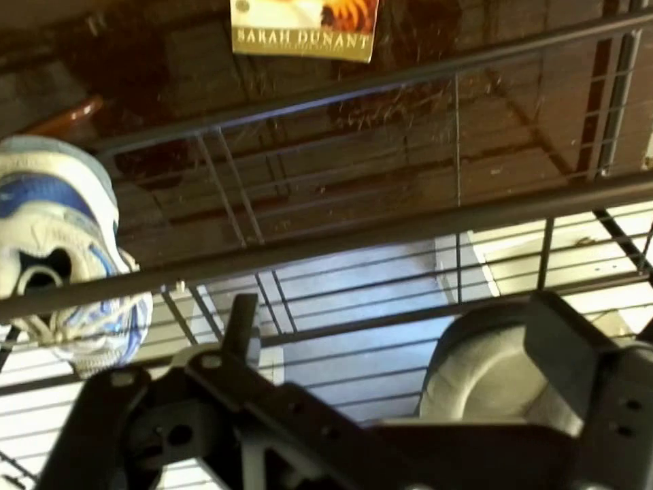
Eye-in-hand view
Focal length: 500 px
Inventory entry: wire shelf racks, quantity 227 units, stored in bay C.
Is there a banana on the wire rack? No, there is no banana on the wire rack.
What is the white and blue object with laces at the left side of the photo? A sneaker
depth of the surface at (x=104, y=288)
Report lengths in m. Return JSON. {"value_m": 0.262}
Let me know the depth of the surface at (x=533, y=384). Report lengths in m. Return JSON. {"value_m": 0.311}
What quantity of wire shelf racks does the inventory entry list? 227 units
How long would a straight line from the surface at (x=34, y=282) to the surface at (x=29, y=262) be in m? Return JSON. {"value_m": 0.017}
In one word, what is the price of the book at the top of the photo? Unknown
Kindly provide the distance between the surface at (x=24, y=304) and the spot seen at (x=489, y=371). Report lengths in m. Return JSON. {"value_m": 0.268}
